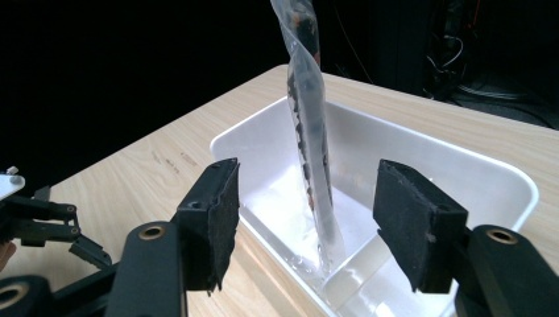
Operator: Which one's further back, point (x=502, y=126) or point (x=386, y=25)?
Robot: My answer is point (x=386, y=25).
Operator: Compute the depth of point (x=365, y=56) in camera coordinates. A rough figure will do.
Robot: Approximately 1393 mm.
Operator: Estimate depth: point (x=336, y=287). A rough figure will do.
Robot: Maybe 199 mm.
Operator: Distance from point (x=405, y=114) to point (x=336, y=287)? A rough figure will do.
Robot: roughly 293 mm
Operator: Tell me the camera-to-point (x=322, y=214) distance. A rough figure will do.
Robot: 184 mm from the camera.
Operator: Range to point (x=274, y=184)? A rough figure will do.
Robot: About 348 mm.
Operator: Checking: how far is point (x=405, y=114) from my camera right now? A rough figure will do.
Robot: Depth: 406 mm.
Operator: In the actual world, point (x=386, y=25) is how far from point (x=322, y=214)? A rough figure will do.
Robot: Just about 1296 mm.
